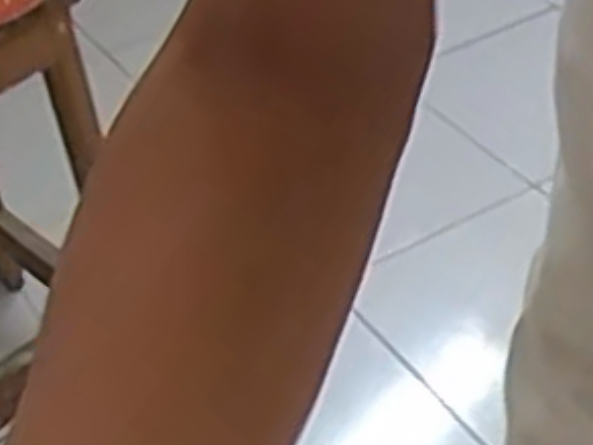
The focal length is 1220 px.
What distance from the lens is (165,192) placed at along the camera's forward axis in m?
0.327

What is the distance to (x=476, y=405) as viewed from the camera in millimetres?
1156

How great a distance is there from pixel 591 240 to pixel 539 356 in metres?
0.083

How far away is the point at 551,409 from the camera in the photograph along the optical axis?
698mm

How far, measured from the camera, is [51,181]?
4.296 feet

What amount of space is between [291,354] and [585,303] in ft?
1.170

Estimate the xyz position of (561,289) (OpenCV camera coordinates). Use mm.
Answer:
(140, 35, 663)

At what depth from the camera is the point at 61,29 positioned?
3.066 ft

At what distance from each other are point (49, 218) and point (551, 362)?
2.491 ft

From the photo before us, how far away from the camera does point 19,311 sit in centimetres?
134.6

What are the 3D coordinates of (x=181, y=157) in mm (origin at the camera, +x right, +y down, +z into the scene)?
(-31, -18, 329)

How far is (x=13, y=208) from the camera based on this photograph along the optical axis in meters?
1.287

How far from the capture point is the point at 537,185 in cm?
116.0

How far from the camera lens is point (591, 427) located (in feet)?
2.287

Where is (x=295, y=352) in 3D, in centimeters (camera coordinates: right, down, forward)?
(0.0, 3.6, 34.1)
